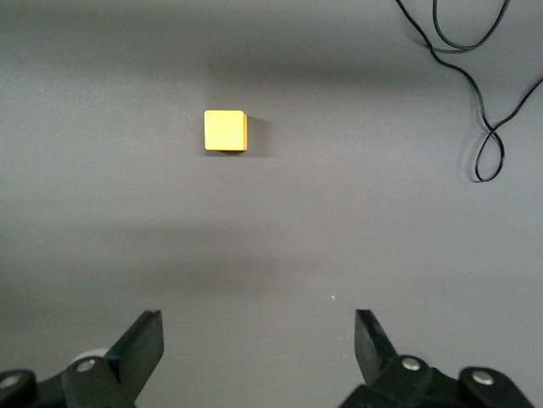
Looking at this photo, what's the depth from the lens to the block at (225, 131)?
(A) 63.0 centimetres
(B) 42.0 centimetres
B
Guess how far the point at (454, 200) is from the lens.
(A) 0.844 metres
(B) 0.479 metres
B
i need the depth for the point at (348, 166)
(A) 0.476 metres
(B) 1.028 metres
A
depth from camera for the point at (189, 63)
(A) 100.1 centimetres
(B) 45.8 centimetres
B
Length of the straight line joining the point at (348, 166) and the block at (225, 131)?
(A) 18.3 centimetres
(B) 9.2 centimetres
A
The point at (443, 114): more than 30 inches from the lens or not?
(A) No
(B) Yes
A
